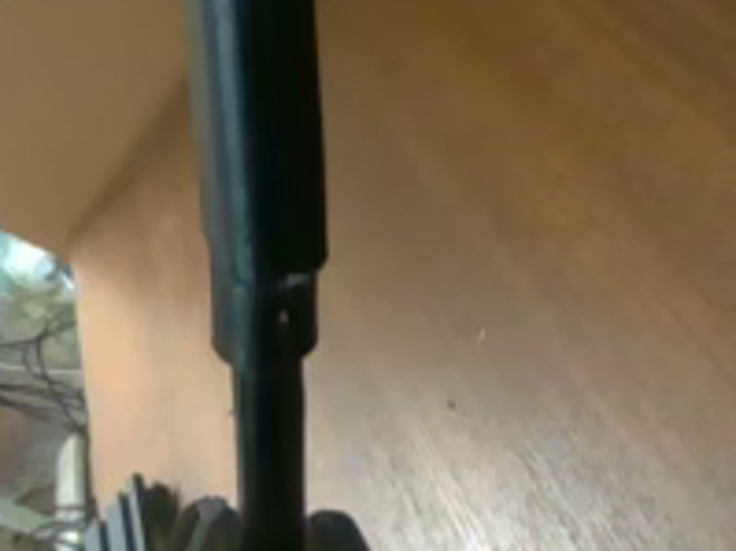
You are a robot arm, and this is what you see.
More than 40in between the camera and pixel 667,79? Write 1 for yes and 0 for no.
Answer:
0
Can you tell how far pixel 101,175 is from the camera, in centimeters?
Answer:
92.3cm
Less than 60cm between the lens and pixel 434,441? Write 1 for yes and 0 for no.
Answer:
1
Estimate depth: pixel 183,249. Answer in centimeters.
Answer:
75.3cm
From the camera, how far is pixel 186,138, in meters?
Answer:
0.831m
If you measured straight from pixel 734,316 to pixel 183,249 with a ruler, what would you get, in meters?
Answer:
0.433m
